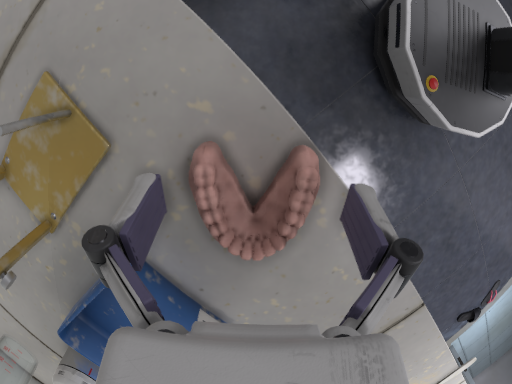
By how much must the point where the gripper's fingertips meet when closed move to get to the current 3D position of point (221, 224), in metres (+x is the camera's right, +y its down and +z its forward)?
(-0.017, 0.014, 0.000)

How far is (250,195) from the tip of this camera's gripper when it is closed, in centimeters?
2.3

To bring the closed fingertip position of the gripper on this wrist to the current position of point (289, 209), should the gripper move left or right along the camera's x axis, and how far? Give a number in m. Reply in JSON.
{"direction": "right", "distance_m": 0.018}

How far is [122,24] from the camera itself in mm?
118

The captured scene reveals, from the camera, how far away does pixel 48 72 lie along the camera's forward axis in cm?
12.3

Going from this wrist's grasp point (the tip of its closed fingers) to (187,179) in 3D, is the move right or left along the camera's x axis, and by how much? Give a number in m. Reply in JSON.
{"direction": "left", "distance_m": 0.041}

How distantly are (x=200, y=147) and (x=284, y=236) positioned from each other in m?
0.065

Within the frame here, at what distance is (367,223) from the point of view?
10.8cm

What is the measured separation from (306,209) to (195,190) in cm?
5.7

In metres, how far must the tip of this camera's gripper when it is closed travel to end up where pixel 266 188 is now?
0.023

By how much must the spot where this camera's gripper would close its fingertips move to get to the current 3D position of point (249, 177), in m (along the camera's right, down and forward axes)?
(-0.003, -0.011, 0.019)

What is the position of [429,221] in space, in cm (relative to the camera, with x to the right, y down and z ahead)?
(80.0, 13.6, 103.3)

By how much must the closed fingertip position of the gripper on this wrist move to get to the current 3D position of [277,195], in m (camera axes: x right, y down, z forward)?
(0.012, 0.000, 0.009)

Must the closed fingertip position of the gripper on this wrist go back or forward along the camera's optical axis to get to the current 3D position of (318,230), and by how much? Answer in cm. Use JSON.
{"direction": "forward", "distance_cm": 3.3}

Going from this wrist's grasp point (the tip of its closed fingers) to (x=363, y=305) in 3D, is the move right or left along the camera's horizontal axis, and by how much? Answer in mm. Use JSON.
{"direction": "right", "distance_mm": 34}

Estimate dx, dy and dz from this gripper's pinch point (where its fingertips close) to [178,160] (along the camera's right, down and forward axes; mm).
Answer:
(-45, -21, 14)

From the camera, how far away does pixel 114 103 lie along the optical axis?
5.36 inches

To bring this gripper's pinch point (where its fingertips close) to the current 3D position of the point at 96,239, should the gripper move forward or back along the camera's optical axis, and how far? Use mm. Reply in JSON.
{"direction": "back", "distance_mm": 50}

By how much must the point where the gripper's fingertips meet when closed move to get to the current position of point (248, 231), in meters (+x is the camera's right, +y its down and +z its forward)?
(-0.004, 0.020, 0.013)

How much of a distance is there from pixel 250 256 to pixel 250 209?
0.027 m
